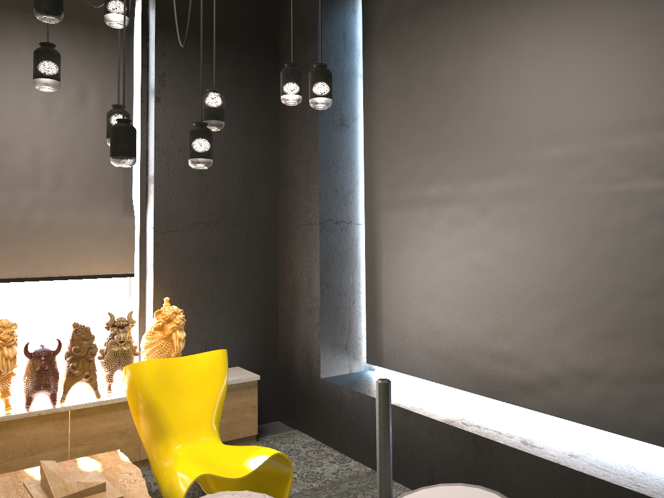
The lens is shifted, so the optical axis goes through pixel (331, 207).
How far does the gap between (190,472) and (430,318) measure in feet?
6.40

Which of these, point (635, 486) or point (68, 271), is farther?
point (68, 271)

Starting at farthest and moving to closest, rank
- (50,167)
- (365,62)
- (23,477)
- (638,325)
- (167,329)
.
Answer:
1. (365,62)
2. (50,167)
3. (167,329)
4. (23,477)
5. (638,325)

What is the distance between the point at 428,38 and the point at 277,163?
1.75 meters

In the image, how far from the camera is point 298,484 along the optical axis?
3.71 meters

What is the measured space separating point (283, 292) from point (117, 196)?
62.9 inches

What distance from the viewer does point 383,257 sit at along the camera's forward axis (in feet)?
15.0

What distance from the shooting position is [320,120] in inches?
182

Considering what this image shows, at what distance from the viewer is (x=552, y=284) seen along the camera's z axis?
3.30 meters

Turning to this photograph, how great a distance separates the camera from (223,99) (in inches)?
127

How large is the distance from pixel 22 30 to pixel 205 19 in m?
1.39

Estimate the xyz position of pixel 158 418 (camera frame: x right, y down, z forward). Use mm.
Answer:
(-1005, 1223, 3322)

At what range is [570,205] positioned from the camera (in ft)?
10.5

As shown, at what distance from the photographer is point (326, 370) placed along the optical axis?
4.53 meters

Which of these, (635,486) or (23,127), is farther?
(23,127)

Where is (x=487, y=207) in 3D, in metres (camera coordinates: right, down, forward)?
(1.00, 0.00, 3.70)

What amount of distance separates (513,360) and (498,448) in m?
0.61

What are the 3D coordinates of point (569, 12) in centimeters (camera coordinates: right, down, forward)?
(134, -110, 325)

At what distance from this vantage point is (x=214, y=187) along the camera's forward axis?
481 cm

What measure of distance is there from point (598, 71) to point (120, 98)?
3505 mm

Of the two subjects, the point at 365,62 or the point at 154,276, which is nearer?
the point at 154,276

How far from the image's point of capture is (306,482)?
375 centimetres

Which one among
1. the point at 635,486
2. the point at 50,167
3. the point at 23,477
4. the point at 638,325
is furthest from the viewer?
the point at 50,167
